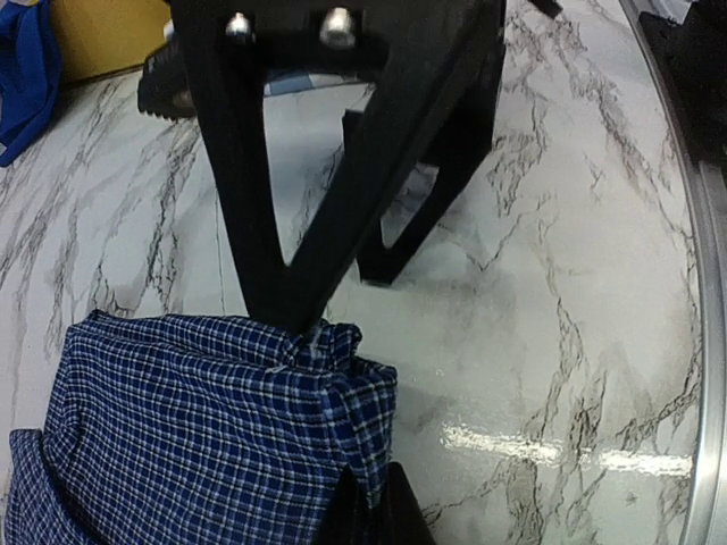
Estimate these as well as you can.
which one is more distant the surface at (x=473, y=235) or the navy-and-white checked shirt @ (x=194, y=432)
That would be the surface at (x=473, y=235).
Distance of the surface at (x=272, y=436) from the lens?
144 millimetres.
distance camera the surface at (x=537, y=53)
The surface at (x=537, y=53) sits about 232 millimetres away.
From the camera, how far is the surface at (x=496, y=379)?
Close to 157 millimetres.
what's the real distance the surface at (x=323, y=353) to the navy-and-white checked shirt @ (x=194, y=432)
I get 74 millimetres.
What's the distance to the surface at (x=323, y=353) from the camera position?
I'd estimate 154 millimetres.
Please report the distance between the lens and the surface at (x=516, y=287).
Maybe 171 millimetres.
